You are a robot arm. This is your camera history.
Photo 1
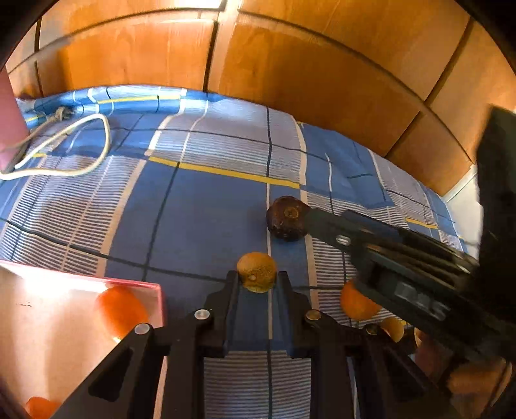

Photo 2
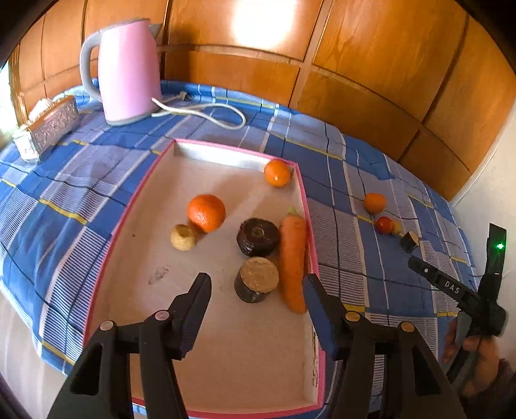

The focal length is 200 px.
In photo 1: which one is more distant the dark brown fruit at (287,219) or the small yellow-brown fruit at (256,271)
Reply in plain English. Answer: It's the dark brown fruit.
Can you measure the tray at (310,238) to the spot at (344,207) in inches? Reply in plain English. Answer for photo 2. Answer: My estimate is 5.4 inches.
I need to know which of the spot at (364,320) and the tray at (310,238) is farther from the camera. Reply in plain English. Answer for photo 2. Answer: My answer is the tray at (310,238).
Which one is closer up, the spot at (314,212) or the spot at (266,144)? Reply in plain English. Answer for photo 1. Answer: Going with the spot at (314,212).
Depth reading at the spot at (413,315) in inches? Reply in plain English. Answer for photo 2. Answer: Estimated at 7.7 inches.
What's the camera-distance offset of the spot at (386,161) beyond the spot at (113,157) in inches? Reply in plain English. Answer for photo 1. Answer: It's 5.9 inches deeper.
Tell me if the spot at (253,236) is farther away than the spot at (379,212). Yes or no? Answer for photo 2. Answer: No.
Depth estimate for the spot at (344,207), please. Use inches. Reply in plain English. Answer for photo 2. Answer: 11.7 inches or so.
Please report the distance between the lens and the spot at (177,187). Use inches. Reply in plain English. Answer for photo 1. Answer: Looks like 6.8 inches.
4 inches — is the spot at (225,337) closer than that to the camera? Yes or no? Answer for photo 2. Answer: No.
